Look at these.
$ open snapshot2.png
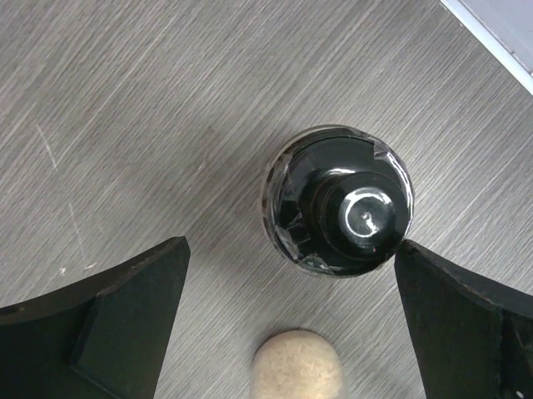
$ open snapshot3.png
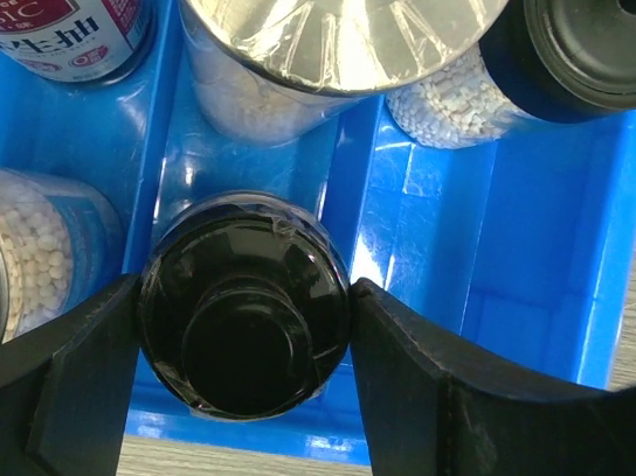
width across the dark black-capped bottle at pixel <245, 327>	5 cm
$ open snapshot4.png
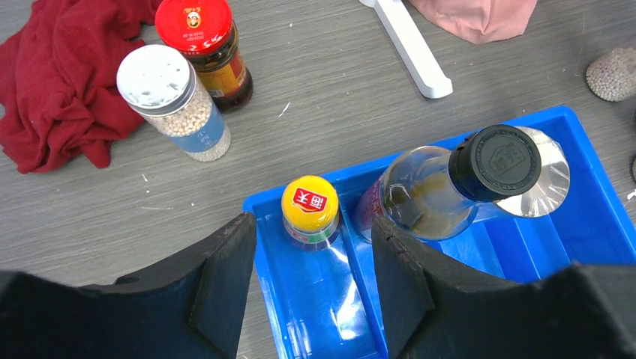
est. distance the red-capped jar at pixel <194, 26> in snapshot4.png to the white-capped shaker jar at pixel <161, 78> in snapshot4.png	6 cm
